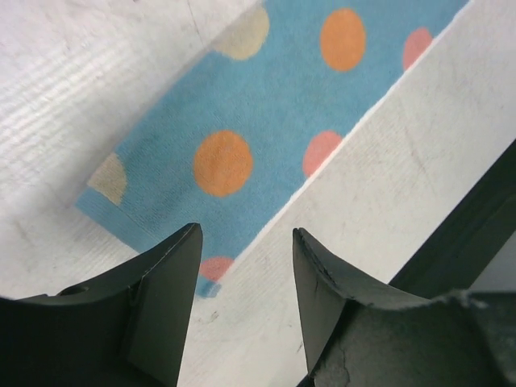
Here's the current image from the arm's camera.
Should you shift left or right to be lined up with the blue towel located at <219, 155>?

left

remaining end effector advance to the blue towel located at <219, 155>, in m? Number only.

0.086

